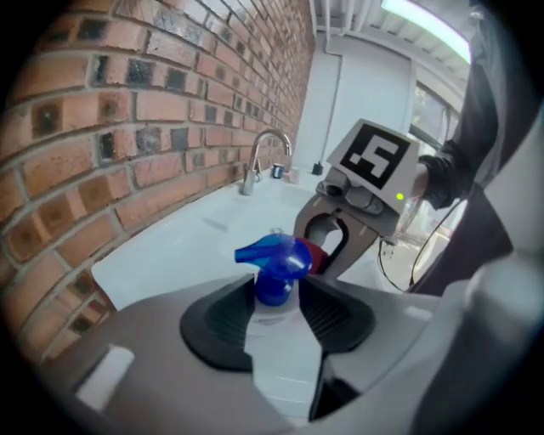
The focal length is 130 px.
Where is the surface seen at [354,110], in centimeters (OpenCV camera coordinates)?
(99.6, -129.8, 116.0)

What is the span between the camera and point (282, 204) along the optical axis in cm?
53.9

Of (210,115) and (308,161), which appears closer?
(210,115)

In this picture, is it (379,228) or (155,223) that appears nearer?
(379,228)

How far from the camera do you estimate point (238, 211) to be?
0.404 metres

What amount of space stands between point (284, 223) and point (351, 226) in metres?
0.305

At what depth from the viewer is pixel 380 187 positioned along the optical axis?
8.9cm

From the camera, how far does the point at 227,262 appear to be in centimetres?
25.5

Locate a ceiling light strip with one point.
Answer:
(425, 21)

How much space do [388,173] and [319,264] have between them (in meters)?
0.112

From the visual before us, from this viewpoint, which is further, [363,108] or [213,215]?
[363,108]

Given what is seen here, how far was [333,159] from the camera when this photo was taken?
12.3cm

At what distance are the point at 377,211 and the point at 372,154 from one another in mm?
55

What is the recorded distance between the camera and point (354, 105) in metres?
1.135

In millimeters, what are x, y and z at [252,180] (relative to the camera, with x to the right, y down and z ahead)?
(-80, -135, 490)

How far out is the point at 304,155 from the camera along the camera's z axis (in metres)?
1.586

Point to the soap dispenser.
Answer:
[274, 274]

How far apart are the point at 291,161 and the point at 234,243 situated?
1542 millimetres

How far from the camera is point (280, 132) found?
37.0 centimetres
